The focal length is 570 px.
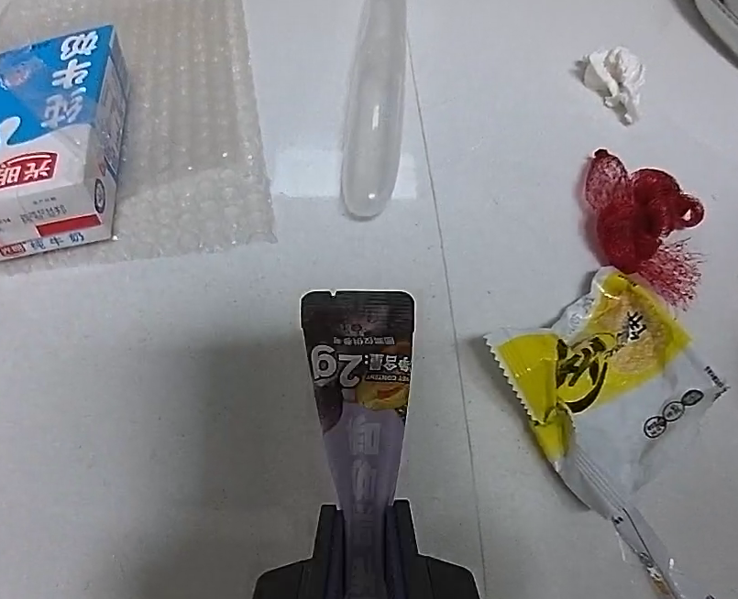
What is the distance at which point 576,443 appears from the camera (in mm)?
179

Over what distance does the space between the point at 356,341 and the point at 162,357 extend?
105mm

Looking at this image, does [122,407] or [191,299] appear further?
[191,299]

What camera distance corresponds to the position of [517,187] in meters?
0.260

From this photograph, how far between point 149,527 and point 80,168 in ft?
0.432

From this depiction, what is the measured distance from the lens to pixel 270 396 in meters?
0.197

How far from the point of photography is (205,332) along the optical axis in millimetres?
207

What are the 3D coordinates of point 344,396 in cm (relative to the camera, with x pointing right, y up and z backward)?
(-0.5, -2.1, -12.1)

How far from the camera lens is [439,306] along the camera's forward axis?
0.222 m

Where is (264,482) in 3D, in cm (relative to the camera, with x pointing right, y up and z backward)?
(-3.5, -6.1, -18.1)

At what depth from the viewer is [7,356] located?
0.636 ft

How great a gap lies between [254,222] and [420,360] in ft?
0.297

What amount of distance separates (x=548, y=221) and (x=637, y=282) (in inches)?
1.95

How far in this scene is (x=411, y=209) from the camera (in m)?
0.246

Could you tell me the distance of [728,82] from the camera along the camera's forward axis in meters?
0.359

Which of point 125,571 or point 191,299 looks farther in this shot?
point 191,299
